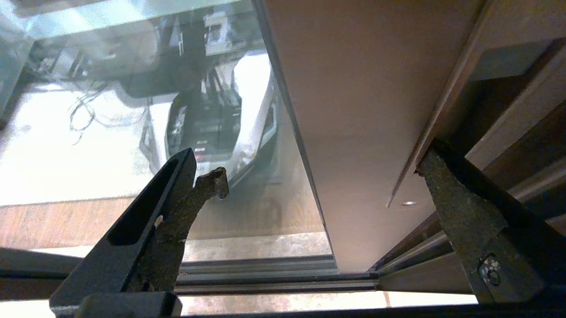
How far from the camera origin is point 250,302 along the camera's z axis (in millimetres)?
1104

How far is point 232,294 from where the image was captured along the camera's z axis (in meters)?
1.124

